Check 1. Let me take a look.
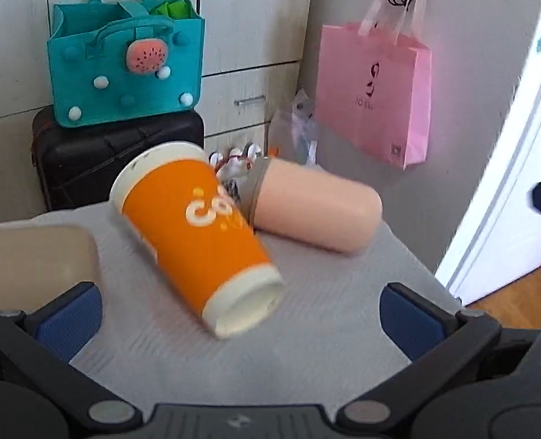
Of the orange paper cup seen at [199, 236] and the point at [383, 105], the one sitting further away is the point at [383, 105].
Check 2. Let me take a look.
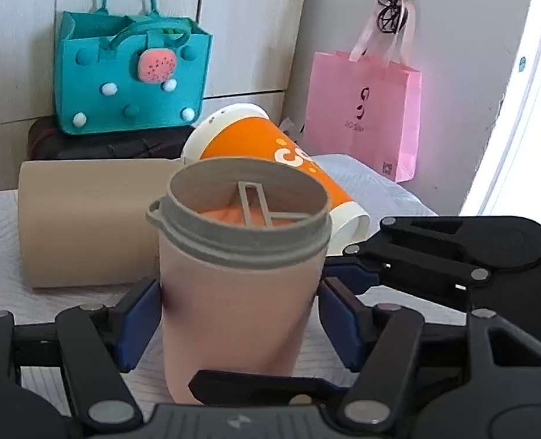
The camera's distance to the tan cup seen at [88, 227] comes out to 211 mm.
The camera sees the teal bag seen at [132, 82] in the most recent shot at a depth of 727 mm.
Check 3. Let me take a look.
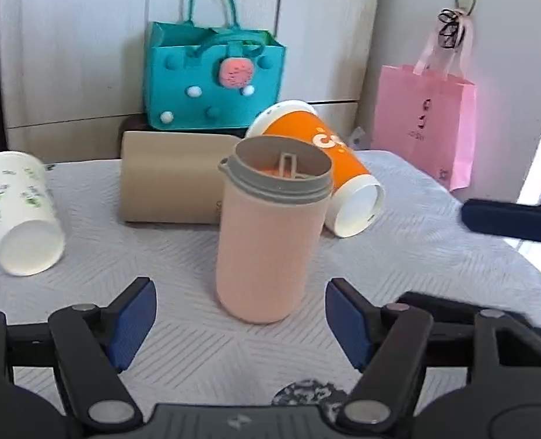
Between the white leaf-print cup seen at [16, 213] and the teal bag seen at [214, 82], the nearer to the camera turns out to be the white leaf-print cup.
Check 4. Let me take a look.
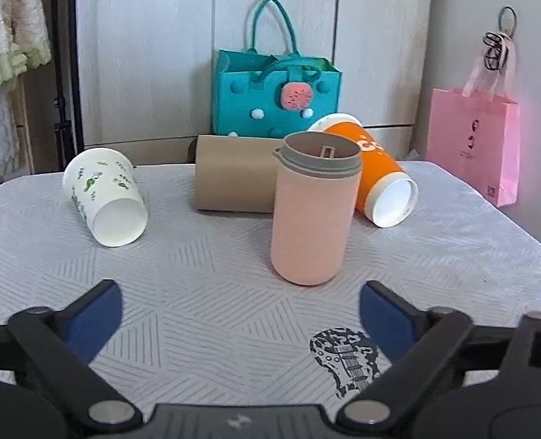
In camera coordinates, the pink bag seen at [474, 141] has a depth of 1022 mm.
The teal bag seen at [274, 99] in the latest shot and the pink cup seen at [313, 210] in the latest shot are 681 mm apart.
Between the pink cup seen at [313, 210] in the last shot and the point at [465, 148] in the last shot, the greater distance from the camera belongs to the point at [465, 148] in the last shot.
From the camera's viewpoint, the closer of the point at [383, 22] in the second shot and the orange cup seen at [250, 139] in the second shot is the orange cup seen at [250, 139] in the second shot.
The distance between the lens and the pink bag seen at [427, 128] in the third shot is 1000 mm.
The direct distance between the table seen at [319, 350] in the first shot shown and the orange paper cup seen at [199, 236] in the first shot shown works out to 115 mm.
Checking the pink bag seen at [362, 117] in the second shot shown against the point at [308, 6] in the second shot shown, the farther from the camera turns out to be the point at [308, 6] in the second shot shown.
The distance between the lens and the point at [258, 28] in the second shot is 1069 mm.
